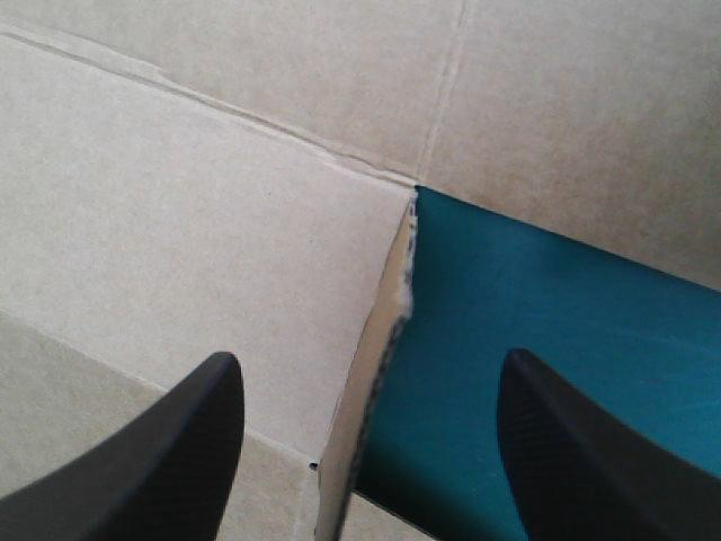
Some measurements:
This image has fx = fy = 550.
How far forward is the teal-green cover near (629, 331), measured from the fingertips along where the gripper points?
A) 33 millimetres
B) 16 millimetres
A
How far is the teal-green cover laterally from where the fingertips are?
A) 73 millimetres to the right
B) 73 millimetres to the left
A
